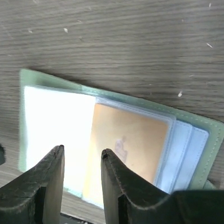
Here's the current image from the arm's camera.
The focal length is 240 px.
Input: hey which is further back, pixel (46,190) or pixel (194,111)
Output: Pixel (194,111)
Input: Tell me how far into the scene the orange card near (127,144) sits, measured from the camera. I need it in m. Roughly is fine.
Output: 0.18 m
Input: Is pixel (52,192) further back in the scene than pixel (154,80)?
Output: Nope
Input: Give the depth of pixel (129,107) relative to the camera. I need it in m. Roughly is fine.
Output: 0.17 m
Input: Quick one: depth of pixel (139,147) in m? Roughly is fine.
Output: 0.17 m
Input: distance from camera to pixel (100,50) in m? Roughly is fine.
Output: 0.18 m
